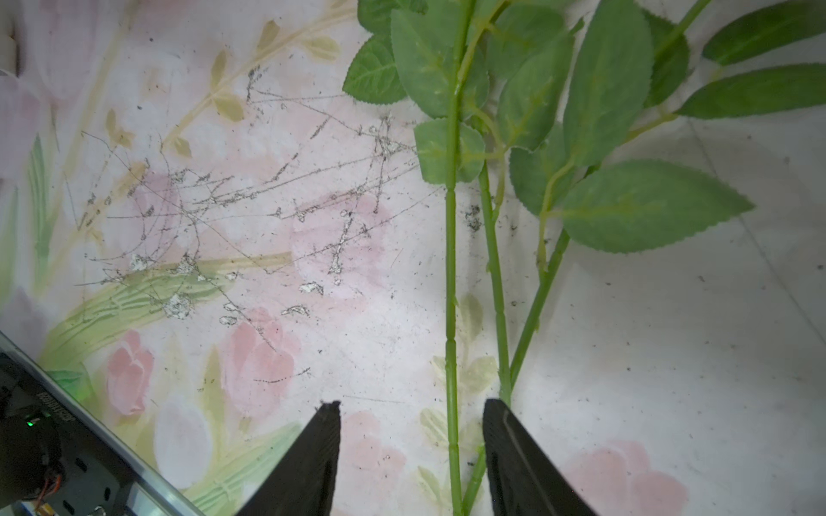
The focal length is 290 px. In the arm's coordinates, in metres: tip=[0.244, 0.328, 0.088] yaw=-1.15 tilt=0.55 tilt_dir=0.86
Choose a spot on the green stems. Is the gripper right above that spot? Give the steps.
Green stems: pixel (450, 291)
Going straight down, the gripper lands at: (442, 352)
Offset right in the picture ≈ 0.005 m
Offset up in the picture ≈ 0.033 m
Picture right, in the arm's axes = (cos(yaw), sin(yaw)) = (cos(-1.15), sin(-1.15)) = (0.408, -0.913)
Picture up, in the arm's axes = (-sin(yaw), cos(yaw)) = (0.913, 0.408)
Move = offset right · picture right + offset up · picture up = 0.005 · (0.408, -0.913) + 0.033 · (0.913, 0.408) = (0.032, 0.009) m
Target = tip + move = (0.244, 0.328) + (0.032, 0.009) = (0.276, 0.337) m
Distance to move = √(0.032² + 0.009²) = 0.033 m
Lined up (within 0.02 m)? 0.033 ≥ 0.02, so no
